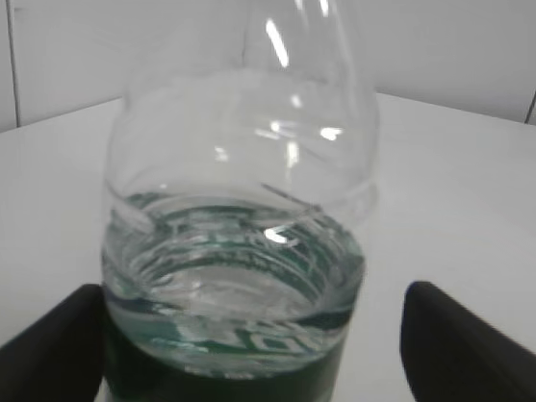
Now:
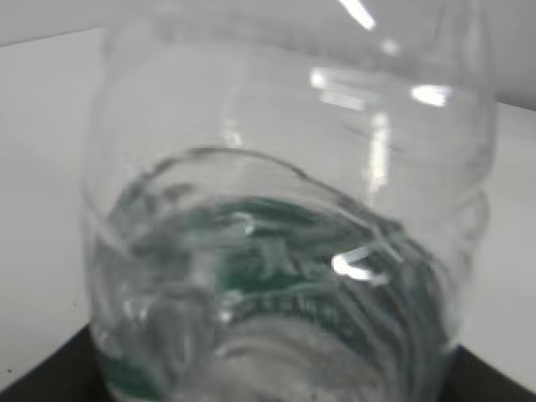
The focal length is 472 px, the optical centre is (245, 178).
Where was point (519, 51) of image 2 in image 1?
out of view
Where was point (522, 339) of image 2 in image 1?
out of view
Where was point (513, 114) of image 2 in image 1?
out of view
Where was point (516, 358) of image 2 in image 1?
out of view
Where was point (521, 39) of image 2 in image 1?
out of view
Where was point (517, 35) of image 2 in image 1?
out of view
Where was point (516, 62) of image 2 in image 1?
out of view
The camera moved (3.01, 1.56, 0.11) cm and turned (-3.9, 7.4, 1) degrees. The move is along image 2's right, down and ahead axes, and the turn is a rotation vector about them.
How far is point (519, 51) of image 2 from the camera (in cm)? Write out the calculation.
Same point in image 1: out of view, so can't triangulate
Depth by eye ≈ 50.6 cm
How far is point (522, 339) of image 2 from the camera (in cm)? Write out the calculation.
Same point in image 1: out of view, so can't triangulate
Depth by eye ≈ 21.9 cm
